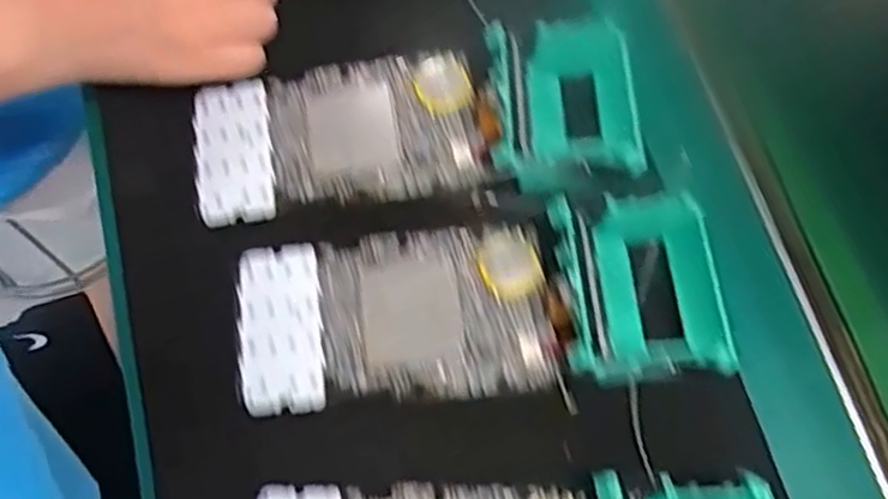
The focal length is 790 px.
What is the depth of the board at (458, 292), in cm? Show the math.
Endpoints: (236, 326), (717, 279)
Physical span ~ 19.6 cm
Apparent span = sqrt((717 - 236)**2 + (326 - 279)**2) = 483 px
Depth = focal length * physical span / apparent span = 790 * 19.6 / 483 = 32.1 cm
